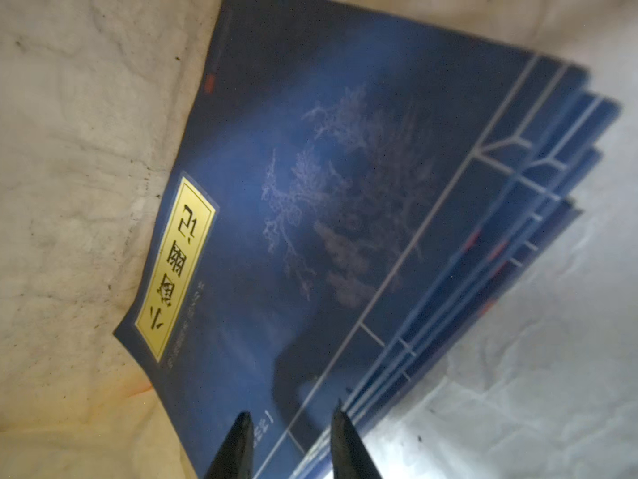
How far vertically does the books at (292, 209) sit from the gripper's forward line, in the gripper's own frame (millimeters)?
56mm up.
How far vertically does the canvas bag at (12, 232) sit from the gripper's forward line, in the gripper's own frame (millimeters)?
40mm up.
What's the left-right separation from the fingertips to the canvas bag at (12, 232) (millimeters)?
123mm to the left.
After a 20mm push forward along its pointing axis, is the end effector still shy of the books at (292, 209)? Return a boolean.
True
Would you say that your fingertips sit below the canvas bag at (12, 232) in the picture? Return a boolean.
True.
